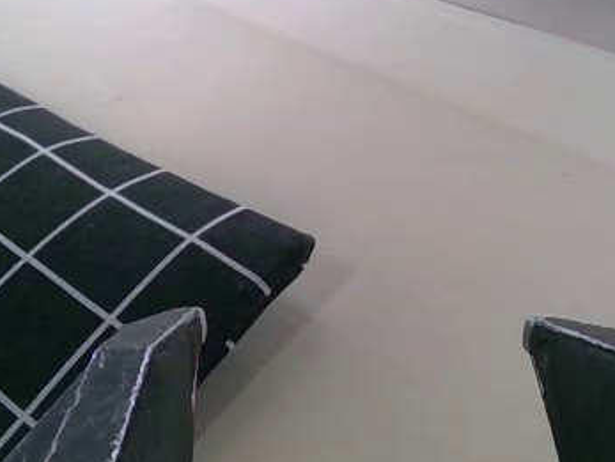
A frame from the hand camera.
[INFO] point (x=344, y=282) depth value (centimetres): 20.7
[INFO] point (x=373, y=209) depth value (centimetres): 22.4
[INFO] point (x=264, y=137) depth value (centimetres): 25.4
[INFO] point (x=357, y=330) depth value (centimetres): 19.6
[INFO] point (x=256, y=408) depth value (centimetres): 18.7
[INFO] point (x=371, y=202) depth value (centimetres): 22.6
